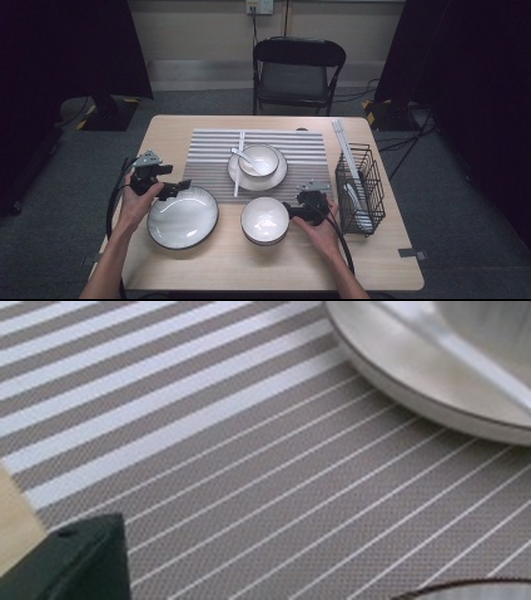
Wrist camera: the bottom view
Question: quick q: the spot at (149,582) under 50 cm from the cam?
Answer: Yes

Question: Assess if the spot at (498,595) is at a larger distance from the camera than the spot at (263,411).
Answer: No

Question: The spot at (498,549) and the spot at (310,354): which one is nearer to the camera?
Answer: The spot at (498,549)

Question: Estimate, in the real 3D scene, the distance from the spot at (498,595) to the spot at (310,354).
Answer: 17.0 cm

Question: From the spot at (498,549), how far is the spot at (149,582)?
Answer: 13.6 cm

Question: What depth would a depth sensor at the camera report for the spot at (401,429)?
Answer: 26.1 cm

